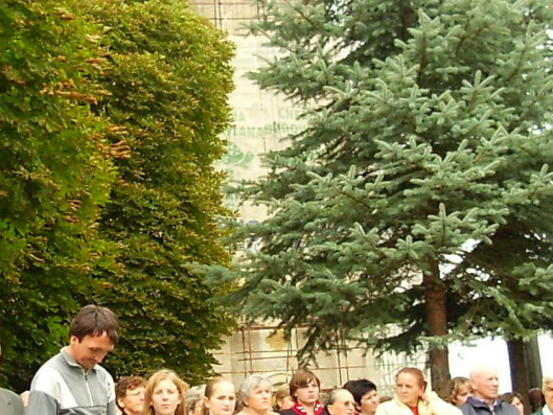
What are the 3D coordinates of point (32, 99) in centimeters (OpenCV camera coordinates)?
(-293, -130, 1482)

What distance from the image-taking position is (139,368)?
23.8m

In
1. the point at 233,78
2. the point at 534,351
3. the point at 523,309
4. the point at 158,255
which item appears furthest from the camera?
the point at 233,78

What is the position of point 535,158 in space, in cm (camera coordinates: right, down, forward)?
(321, -61, 1574)

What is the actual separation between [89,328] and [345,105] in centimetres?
995

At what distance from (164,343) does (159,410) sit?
53.4ft

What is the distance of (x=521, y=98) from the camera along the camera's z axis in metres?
16.2

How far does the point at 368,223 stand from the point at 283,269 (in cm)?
123

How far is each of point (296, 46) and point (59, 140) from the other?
12.0 feet

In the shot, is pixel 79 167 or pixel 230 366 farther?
pixel 230 366

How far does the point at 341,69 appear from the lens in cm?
1653

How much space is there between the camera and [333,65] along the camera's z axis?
16615 millimetres

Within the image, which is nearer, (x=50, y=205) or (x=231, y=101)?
(x=50, y=205)

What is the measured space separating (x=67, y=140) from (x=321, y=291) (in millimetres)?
3768

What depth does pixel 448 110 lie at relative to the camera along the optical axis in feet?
50.3

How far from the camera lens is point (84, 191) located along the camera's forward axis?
58.7 ft

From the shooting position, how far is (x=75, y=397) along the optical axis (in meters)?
7.43

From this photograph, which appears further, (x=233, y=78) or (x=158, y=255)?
(x=233, y=78)

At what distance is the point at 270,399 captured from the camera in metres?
9.75

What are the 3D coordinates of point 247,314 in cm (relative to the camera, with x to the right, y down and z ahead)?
(-38, 138, 1612)

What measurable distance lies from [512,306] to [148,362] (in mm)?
10258

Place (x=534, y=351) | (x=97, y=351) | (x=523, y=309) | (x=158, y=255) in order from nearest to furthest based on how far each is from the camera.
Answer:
(x=97, y=351) → (x=523, y=309) → (x=534, y=351) → (x=158, y=255)

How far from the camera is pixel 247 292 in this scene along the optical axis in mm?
16516
